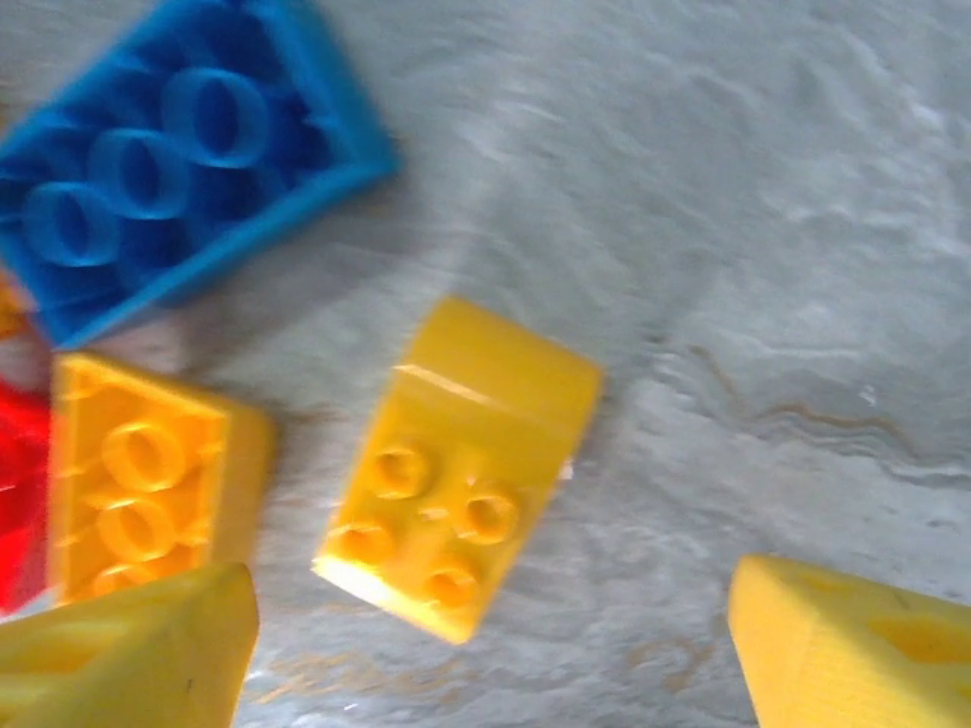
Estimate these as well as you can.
**In the photo, is the yellow lego at x=487, y=408 right or left of the yellow block at x=160, y=461?**
Right

**Does the blue lego at x=223, y=122 appear to the left or to the right of the yellow lego at x=487, y=408 in the frame?**
Left

**In this photo, would you say the blue lego at x=223, y=122 is down or up from the yellow lego at x=487, y=408?**
Up

